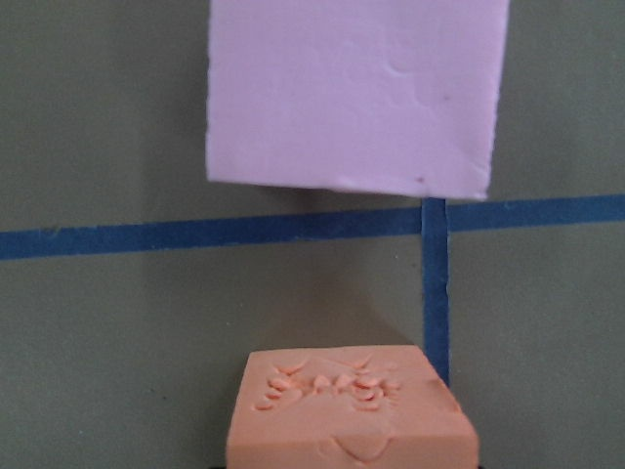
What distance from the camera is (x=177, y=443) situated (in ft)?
0.558

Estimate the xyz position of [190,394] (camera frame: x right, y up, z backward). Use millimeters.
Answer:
(-45, -58, -167)

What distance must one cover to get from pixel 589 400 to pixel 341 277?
10.9cm

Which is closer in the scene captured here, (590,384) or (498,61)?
(498,61)

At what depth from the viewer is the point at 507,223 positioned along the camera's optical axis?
0.535ft

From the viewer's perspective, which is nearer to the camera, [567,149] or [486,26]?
[486,26]

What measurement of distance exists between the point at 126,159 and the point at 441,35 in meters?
0.109

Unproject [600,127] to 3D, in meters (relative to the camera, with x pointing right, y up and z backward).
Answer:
(0.101, 0.038, -0.159)

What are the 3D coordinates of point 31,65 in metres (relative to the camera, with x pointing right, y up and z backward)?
(-0.092, 0.056, -0.147)

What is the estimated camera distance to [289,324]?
16.5 cm

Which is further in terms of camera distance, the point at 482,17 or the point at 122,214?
the point at 122,214

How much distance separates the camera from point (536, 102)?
15.7 centimetres

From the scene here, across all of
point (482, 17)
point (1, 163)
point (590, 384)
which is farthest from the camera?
point (590, 384)

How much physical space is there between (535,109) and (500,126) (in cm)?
1.3

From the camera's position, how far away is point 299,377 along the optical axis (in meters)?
0.141

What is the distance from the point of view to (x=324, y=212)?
0.522 ft

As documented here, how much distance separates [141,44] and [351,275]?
0.344 ft

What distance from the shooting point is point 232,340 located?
16.5 cm

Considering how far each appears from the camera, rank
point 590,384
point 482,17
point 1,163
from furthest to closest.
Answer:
1. point 590,384
2. point 1,163
3. point 482,17

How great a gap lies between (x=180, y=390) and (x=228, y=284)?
44 millimetres

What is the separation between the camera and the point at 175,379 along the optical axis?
166mm

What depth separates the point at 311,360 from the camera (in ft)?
0.506

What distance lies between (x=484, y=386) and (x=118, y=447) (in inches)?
5.51
